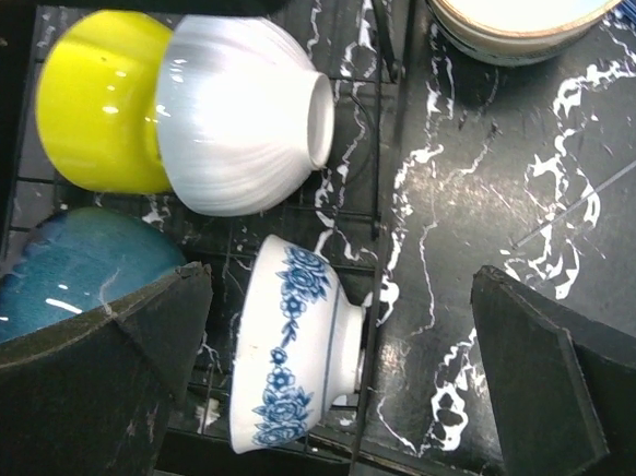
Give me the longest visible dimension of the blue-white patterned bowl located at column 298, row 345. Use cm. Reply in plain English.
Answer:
The longest visible dimension of the blue-white patterned bowl located at column 298, row 345 is 9.6cm.
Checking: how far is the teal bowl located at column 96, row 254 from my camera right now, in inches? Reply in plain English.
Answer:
The camera sees the teal bowl located at column 96, row 254 at a depth of 9.4in.
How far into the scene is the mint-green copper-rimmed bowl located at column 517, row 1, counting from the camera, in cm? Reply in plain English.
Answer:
The estimated depth of the mint-green copper-rimmed bowl located at column 517, row 1 from the camera is 23.4cm.
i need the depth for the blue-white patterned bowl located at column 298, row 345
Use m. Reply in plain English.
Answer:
Relative to the camera, the blue-white patterned bowl located at column 298, row 345 sits at a depth of 0.220m.
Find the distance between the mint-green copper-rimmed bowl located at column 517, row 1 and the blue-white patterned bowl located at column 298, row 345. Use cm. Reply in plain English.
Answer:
Measured point to point, the mint-green copper-rimmed bowl located at column 517, row 1 and the blue-white patterned bowl located at column 298, row 345 are 19.8cm apart.
